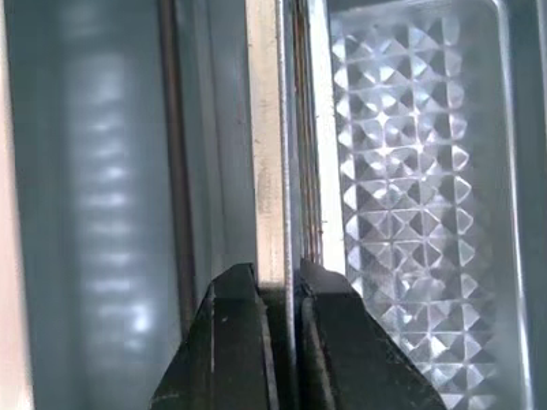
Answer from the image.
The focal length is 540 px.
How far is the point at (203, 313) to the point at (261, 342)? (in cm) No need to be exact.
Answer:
1 centimetre
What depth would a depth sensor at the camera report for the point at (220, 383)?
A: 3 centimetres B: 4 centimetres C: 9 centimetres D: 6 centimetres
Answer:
D
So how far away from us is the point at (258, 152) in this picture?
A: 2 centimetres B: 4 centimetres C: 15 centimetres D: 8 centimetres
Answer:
D
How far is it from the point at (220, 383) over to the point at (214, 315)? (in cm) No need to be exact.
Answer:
1 centimetre
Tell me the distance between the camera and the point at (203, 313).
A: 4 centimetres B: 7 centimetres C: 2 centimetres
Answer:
B
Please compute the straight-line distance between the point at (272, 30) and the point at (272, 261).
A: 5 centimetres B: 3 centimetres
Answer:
B
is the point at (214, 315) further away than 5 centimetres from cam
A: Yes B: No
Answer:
A
